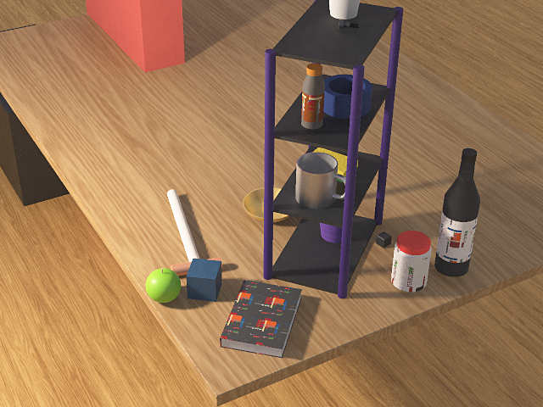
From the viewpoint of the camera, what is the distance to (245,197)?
7.233ft

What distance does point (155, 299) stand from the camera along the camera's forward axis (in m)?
1.909

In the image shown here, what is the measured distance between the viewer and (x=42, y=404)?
271.1cm

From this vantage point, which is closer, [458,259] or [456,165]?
[458,259]

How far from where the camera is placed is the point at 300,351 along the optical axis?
1820mm

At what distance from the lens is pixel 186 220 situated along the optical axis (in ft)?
7.030

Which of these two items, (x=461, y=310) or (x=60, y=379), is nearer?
(x=60, y=379)

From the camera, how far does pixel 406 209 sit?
2.229 metres

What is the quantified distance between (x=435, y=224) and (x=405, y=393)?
2.577ft

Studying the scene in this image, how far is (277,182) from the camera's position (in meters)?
2.317

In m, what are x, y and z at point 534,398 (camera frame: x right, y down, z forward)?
(0.794, 0.587, 2.753)

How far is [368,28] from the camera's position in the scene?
1.788 meters

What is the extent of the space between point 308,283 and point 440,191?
509 millimetres

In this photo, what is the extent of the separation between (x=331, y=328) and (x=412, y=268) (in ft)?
0.717

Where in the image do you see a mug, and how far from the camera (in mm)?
[317, 184], 1867 mm

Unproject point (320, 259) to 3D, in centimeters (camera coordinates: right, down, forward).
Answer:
(11.0, 12.5, 205.2)

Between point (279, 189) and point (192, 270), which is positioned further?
point (279, 189)

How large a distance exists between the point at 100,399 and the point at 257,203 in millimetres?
908
